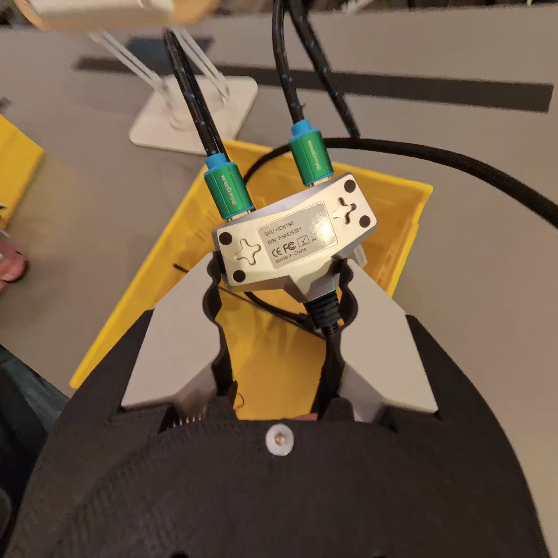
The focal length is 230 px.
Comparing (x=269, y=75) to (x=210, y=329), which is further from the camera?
(x=269, y=75)

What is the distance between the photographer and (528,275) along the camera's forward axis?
0.788 feet

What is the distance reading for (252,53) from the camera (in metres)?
0.447

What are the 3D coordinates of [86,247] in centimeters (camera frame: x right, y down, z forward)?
(-32.5, -5.3, 39.4)

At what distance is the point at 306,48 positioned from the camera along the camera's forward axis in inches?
4.91

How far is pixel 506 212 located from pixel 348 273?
27.5 cm

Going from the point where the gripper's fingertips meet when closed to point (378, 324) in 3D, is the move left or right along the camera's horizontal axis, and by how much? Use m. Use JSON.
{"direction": "right", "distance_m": 0.035}

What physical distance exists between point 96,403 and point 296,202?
0.117 meters

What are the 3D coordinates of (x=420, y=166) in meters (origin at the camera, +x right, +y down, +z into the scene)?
(0.182, -0.145, 0.302)

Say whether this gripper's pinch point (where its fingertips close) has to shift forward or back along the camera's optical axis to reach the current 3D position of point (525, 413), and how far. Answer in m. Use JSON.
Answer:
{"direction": "forward", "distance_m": 0.058}

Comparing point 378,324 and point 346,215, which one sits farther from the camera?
point 346,215

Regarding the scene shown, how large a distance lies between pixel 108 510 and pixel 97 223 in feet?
1.583

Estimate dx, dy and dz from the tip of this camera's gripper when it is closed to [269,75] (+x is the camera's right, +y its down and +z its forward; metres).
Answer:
(-0.017, -0.349, 0.266)

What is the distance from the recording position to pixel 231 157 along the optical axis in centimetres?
26.2

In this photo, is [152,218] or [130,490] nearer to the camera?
[130,490]

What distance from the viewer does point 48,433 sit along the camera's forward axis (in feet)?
1.125

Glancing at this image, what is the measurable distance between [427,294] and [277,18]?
26.1 cm

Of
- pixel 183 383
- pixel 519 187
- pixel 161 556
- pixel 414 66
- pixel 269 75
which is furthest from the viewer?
pixel 269 75

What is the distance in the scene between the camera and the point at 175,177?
15.58 inches

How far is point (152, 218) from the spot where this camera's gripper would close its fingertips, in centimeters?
31.8

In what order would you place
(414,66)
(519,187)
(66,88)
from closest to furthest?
(519,187)
(414,66)
(66,88)

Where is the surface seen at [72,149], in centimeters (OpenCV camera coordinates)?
(-42.8, -26.8, 48.5)

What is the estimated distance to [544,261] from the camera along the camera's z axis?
0.240 meters

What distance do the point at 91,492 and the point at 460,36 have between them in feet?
1.924

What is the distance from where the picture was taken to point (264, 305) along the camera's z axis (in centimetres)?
28.5

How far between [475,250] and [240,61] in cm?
51.7

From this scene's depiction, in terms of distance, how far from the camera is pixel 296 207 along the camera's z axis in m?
0.131
